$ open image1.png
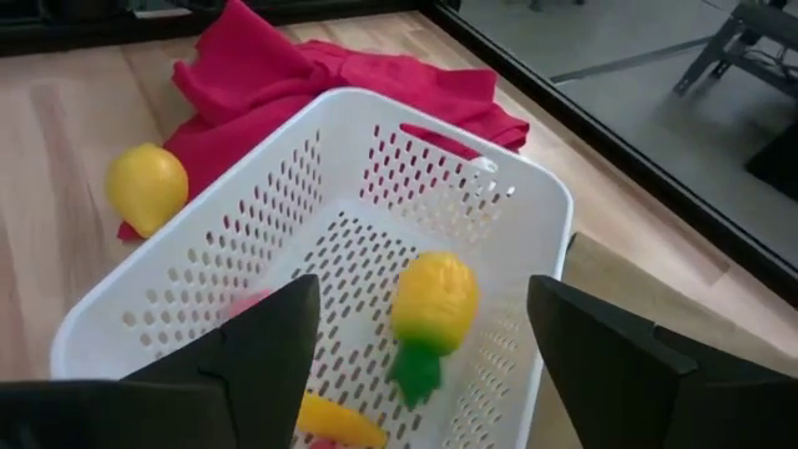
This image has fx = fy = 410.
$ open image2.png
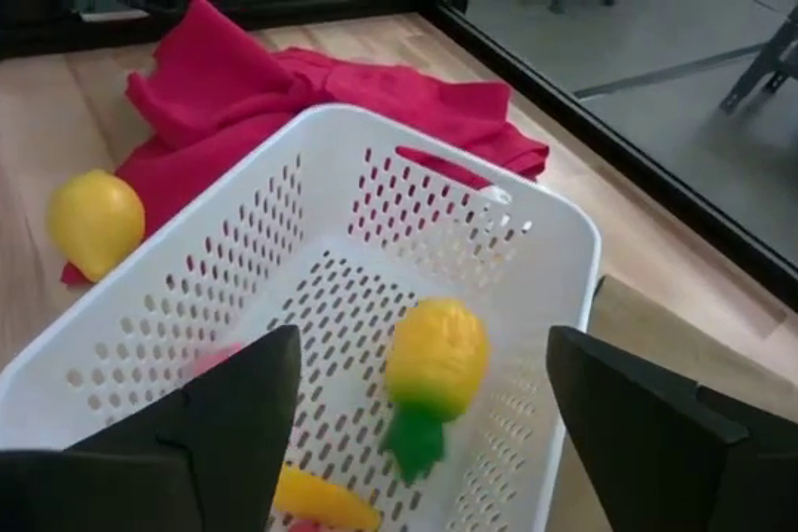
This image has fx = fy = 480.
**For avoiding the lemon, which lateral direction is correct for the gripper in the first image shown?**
right

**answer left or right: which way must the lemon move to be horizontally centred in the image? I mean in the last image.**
right

